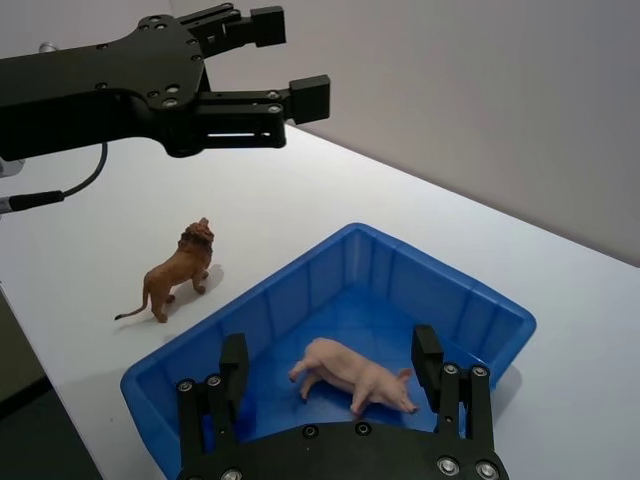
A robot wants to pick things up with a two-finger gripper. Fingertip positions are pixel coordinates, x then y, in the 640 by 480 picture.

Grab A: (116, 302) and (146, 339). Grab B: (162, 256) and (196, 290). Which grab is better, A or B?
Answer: B

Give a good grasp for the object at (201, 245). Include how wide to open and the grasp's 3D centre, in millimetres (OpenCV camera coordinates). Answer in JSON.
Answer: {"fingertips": [[161, 253], [204, 284]], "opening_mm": 69, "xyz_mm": [-132, 27, 382]}

